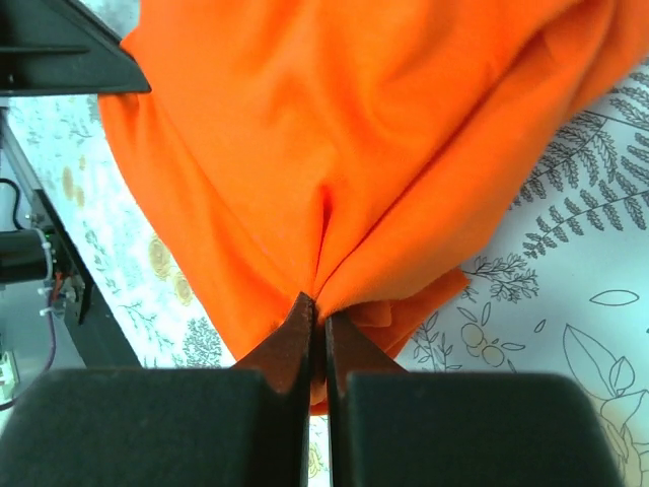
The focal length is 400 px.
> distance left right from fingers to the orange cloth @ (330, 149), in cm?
right by 0.3 cm
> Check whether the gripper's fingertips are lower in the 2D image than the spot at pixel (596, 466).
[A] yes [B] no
B
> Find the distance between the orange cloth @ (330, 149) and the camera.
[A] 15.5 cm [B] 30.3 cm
A
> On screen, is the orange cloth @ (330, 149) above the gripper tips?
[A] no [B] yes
B
